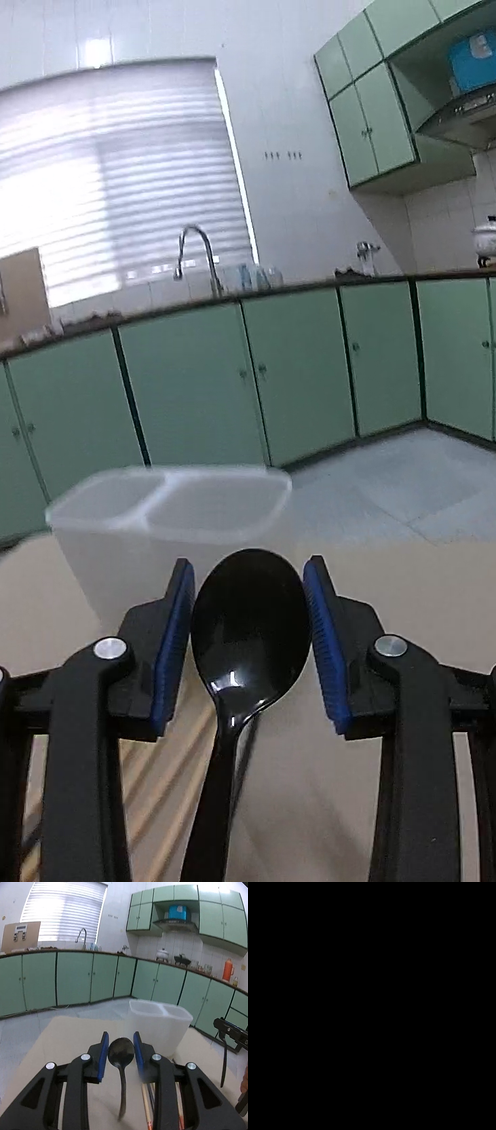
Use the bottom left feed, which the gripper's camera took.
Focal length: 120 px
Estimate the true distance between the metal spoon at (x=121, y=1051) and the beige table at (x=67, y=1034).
Roughly 24.1 centimetres.
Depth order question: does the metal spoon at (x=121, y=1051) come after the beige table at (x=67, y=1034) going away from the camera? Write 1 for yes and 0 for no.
0
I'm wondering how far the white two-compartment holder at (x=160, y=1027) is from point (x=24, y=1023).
That's roughly 137.8 centimetres.
